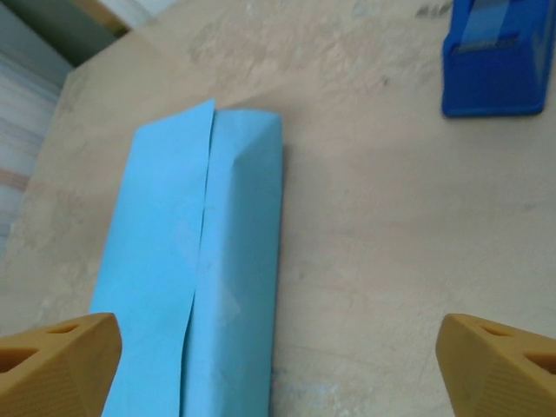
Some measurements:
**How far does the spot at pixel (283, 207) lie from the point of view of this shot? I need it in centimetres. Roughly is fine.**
About 32 cm.

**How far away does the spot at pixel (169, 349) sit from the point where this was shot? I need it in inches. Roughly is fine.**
It's 9 in away.

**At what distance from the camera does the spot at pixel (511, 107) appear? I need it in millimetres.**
Close to 225 mm.

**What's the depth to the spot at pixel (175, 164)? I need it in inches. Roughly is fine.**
About 12 in from the camera.

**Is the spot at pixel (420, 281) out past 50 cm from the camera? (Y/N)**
N

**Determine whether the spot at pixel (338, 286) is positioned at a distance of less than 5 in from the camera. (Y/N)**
N

